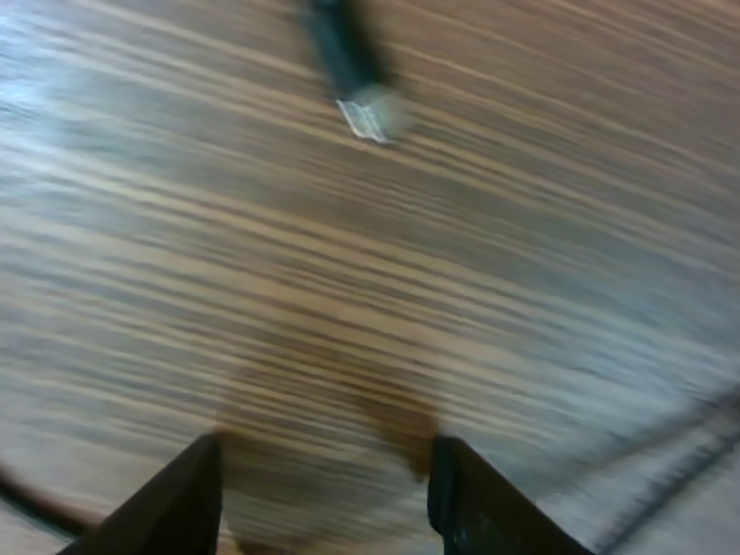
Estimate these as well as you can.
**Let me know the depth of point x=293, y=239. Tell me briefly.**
Close to 9.0 centimeters.

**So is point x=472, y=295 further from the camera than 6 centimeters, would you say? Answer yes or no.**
yes

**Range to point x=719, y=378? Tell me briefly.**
Around 10.5 centimeters.

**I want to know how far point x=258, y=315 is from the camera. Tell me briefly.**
Looks like 9.2 centimeters.

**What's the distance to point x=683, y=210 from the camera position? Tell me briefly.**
About 9.7 centimeters.

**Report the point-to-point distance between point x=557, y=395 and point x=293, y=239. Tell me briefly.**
It comes to 6.0 centimeters.

